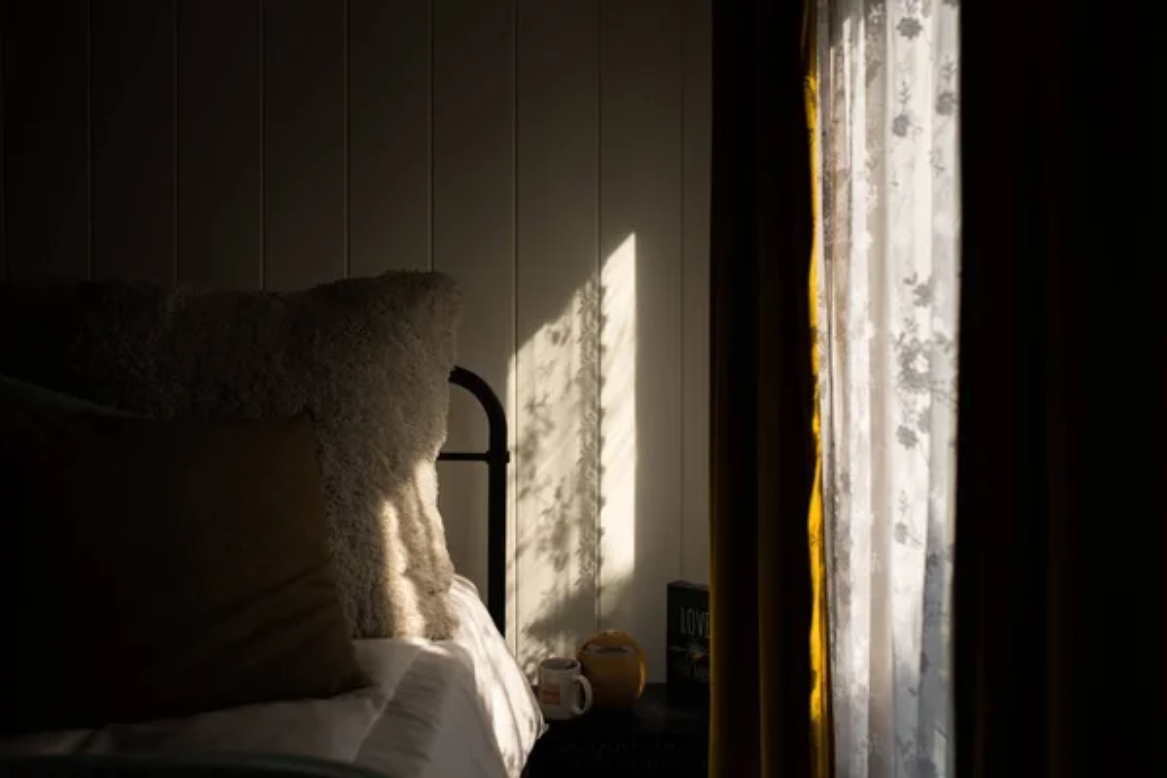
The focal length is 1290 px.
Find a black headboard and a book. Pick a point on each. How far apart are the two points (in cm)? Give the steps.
Black headboard: at (493, 487), depth ≈ 215.5 cm
Book: at (687, 642), depth ≈ 214.0 cm
Offset in the image plane ≈ 41.2 cm
Depth offset = 215.5 - 214.0 = 1.5 cm
Total distance = sqrt(offset in the image plane^2 + depth offset^2) = sqrt(41.2^2 + 1.5^2) = 41.2 cm
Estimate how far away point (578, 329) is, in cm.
226.7
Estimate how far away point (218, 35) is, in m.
2.258
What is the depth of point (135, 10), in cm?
225.6
